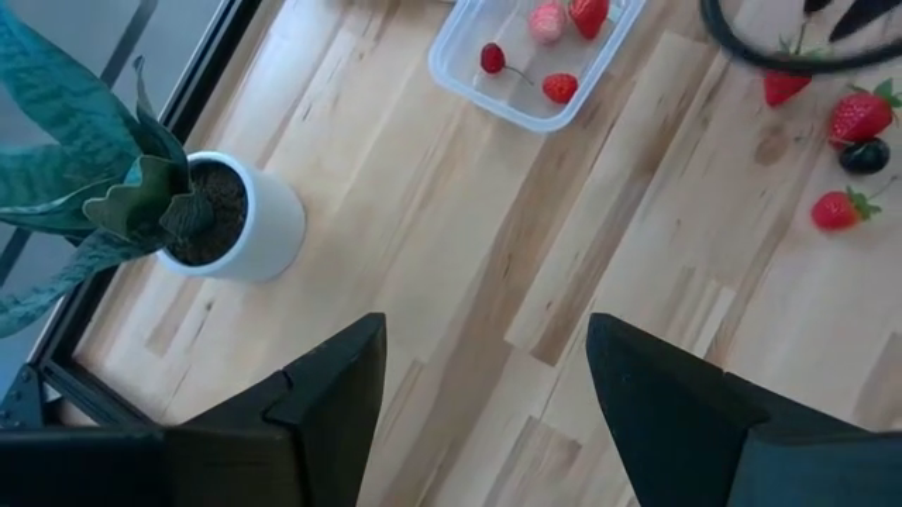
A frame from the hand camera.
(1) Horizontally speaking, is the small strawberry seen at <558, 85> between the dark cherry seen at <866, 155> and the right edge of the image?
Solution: No.
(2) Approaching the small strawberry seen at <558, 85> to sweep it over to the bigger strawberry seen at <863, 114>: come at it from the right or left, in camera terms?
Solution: Left.
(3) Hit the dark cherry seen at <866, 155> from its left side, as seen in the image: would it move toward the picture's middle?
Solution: No.
